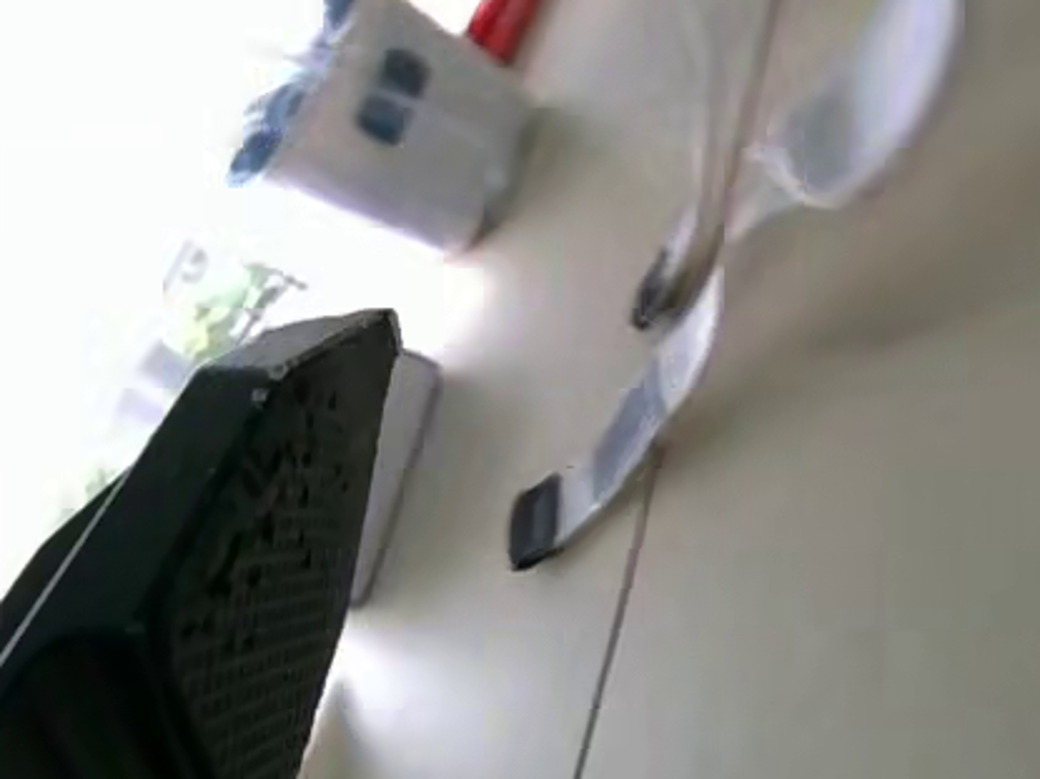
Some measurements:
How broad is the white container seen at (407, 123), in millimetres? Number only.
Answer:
122
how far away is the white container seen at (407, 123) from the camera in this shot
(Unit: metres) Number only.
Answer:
0.491
